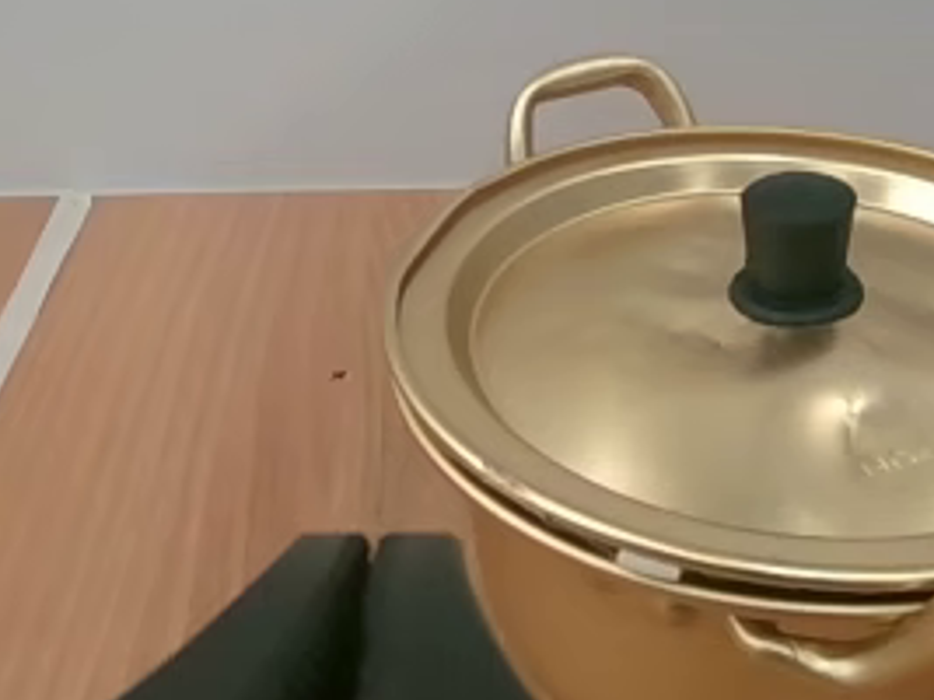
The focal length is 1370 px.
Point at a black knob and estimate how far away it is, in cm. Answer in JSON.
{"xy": [795, 278], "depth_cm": 27.6}
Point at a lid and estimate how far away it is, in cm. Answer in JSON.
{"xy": [813, 362], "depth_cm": 26.9}
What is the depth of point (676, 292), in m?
0.293
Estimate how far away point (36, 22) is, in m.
0.464
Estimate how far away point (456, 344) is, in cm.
28.5
